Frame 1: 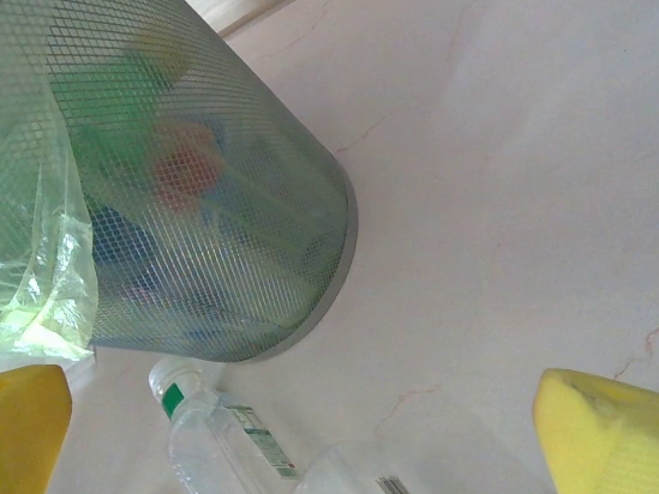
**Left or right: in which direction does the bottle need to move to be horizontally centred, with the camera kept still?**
right

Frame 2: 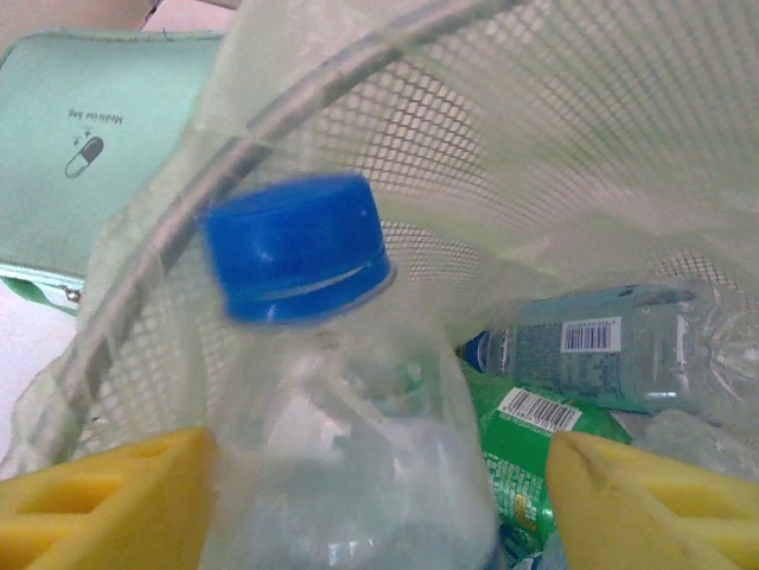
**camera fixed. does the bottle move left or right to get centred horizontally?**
left

